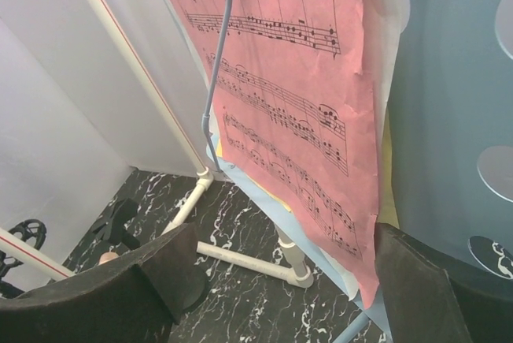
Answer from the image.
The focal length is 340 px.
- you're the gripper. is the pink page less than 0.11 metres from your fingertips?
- yes
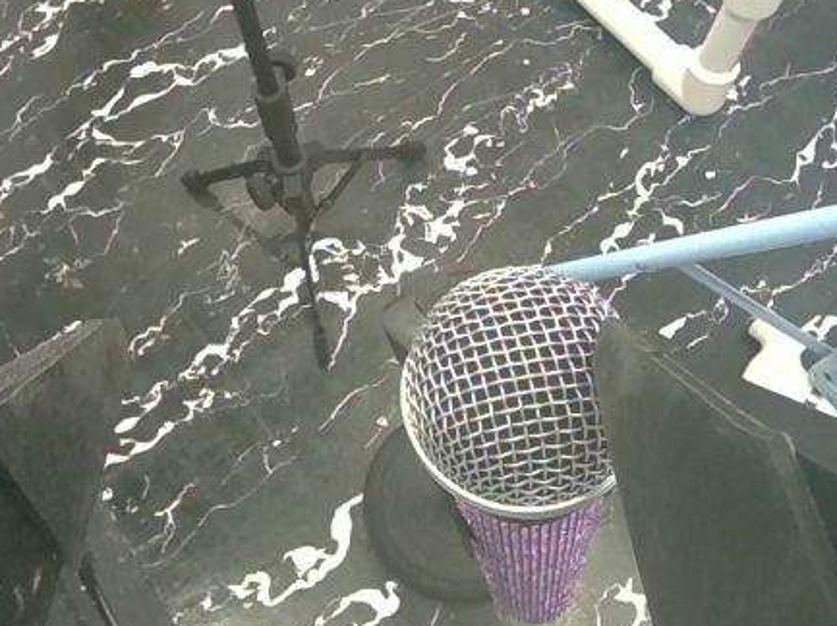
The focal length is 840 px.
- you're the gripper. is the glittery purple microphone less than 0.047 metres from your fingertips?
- yes
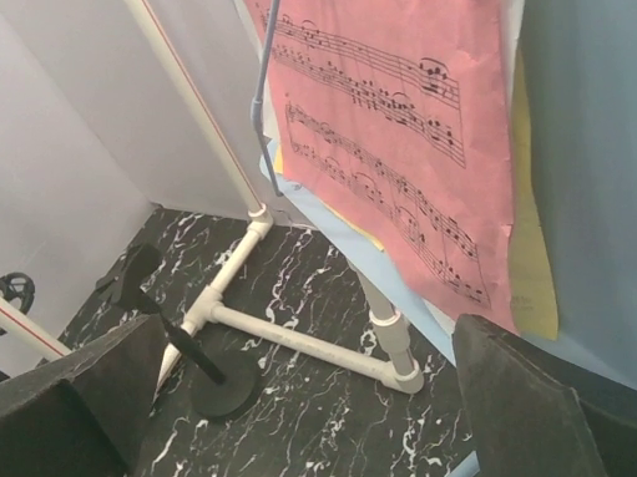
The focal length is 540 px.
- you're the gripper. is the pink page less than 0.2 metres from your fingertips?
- yes
